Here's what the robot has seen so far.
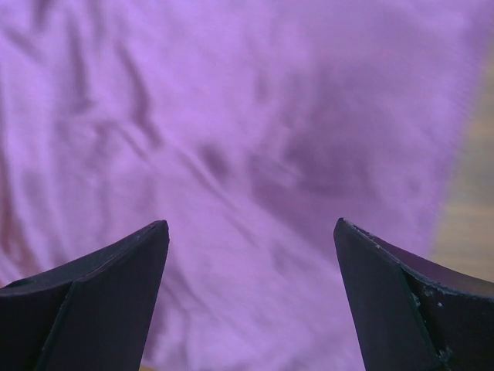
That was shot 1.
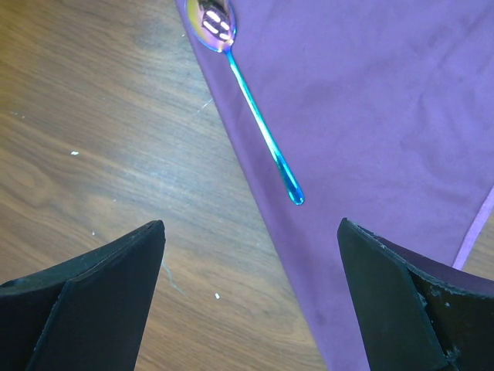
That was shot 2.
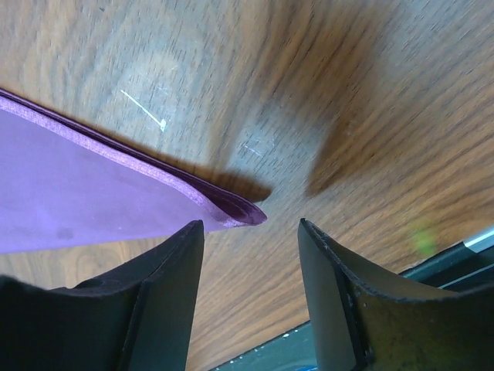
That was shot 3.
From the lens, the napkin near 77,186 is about 17.4 cm away.
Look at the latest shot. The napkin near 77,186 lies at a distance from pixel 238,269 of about 11.6 cm.
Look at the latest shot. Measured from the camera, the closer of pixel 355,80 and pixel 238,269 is pixel 355,80.
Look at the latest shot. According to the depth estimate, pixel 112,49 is 11.8 cm from the camera.
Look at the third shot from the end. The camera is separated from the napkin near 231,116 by 20.7 cm.
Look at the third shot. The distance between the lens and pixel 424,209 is 15.0 cm.
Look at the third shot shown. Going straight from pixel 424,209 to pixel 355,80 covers 7.8 cm.
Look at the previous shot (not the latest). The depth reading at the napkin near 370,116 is 26.3 cm.
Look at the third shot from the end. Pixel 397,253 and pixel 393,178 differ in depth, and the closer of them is pixel 397,253.
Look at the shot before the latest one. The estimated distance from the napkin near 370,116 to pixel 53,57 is 32.5 cm.
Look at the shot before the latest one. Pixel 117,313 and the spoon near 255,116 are 21.7 cm apart.
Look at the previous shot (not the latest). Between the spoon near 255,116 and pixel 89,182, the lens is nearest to the spoon near 255,116.
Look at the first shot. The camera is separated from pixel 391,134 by 18.5 cm.
